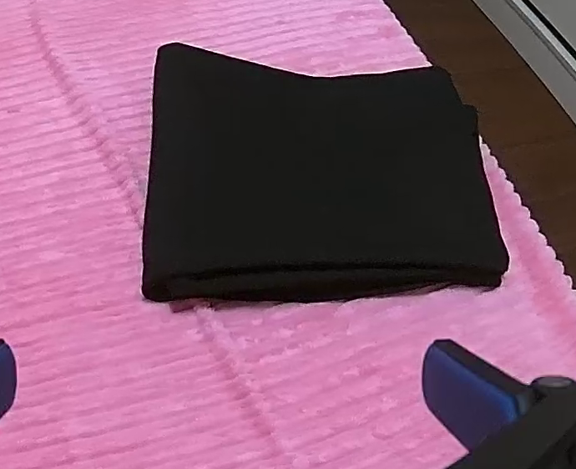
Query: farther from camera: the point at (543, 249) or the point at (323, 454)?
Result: The point at (543, 249)
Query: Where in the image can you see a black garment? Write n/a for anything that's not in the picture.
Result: (317, 172)
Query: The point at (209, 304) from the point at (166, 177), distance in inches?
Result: 4.9in
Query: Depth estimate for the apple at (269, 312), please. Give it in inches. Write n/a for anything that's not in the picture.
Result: n/a
